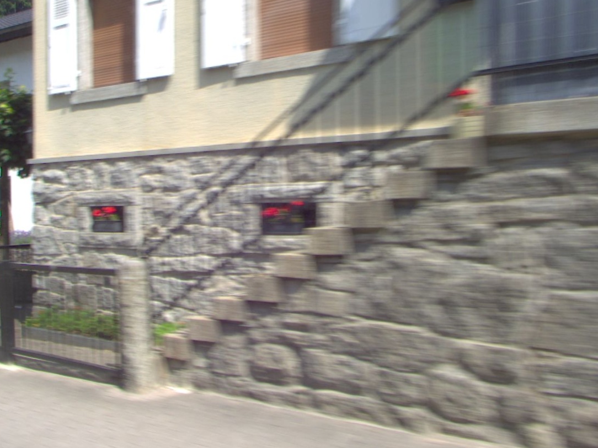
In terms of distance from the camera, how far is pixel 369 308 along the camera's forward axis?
3.78 meters

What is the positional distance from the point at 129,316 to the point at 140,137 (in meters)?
2.54

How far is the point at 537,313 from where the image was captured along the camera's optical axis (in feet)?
11.2

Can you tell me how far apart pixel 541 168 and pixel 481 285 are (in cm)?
74

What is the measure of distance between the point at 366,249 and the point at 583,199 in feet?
4.17

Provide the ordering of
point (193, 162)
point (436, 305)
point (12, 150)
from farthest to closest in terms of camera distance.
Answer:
point (12, 150)
point (193, 162)
point (436, 305)

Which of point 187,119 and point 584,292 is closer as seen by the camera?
point 584,292

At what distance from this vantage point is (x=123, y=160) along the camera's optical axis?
6181mm

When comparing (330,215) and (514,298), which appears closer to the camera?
(514,298)

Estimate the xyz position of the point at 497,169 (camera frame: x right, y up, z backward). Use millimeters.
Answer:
(1179, 316, -3501)

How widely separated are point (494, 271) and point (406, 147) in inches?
64.6

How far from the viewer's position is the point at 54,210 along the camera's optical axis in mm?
6727

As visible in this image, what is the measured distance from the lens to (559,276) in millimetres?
3363

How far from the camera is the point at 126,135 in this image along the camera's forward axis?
619 centimetres

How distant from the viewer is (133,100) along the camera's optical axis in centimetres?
615

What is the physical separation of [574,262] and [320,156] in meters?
2.40

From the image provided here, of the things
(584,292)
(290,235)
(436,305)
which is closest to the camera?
(584,292)

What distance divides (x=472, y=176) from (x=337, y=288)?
3.68 feet

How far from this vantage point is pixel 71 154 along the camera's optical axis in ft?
21.6

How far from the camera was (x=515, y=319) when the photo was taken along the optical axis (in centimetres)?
344

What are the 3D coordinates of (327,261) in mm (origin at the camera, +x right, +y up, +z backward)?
(193, -256, -3928)

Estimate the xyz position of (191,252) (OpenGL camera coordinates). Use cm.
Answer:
(-117, -29, -575)

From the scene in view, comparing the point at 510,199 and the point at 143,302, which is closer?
the point at 510,199
